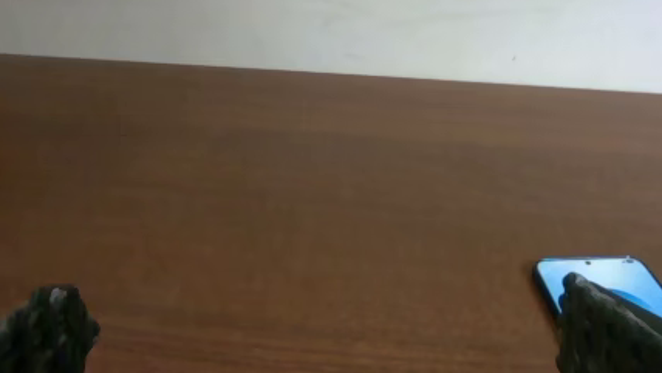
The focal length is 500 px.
Measured from the fingertips, the phone is 0.308 metres away.
